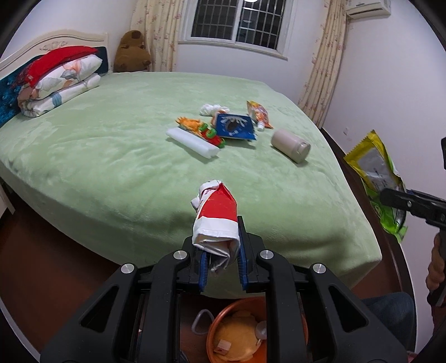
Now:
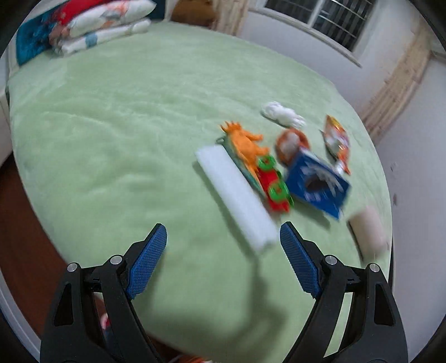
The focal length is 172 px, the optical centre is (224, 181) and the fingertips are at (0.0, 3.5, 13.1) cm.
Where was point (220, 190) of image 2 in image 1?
[182, 140]
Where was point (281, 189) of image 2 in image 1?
[211, 131]
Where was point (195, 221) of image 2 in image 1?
[173, 155]
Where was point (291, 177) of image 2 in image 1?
[218, 128]
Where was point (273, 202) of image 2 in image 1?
[211, 140]
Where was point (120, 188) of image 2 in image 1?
[129, 155]
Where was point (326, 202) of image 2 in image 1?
[241, 131]
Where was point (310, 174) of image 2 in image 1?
[225, 121]
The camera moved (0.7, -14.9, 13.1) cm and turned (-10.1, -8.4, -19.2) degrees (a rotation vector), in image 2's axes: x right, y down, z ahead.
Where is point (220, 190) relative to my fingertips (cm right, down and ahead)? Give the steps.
Match in image 1: (182, 140)
Lens distortion: small
Corrected for the turn = (182, 140) rotated by (10.1, 8.4, 19.2) degrees = (227, 100)
Shift in y = 100 - 190 = -90 px
Pixels from centre = 100 - 181 = -81 px
Depth = (focal length · move down - pixels from centre · move ahead) / shift = (172 · (-14.9) - (-81) · 13.1) / (-90) = (-2562.8 - (-1061.1)) / (-90) = -1501.7 / (-90) = 16.7 cm
Right of the camera = (x - centre x) · depth / focal length = (220 - 224) · 16.7 / 172 = -0.4 cm
Down from the camera = (y - centre y) · depth / focal length = (190 - 181) · 16.7 / 172 = 0.9 cm
From the fingertips = (right, down, depth) - fingertips = (-0.4, 0.9, 16.7) - (0.0, 3.5, 13.1) = (-0.4, -2.6, 3.6) cm
Would closing now pinch that exact spot? no
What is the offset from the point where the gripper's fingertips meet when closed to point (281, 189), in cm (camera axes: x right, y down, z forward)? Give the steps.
Match in image 1: (211, 131)
Lens distortion: small
Corrected for the turn = (211, 131) rotated by (10.1, 8.4, 19.2) degrees = (260, 99)
Shift in y = 99 - 189 = -90 px
Pixels from centre = 99 - 181 = -82 px
Depth = (focal length · move down - pixels from centre · move ahead) / shift = (172 · (-14.9) - (-82) · 13.1) / (-90) = (-2562.8 - (-1074.2)) / (-90) = -1488.6 / (-90) = 16.5 cm
Right of the camera ≈ 5.7 cm
Down from the camera ≈ 0.8 cm
From the fingertips = (right, down, depth) - fingertips = (5.7, 0.8, 16.5) - (0.0, 3.5, 13.1) = (5.7, -2.7, 3.4) cm
Would closing now pinch that exact spot? no
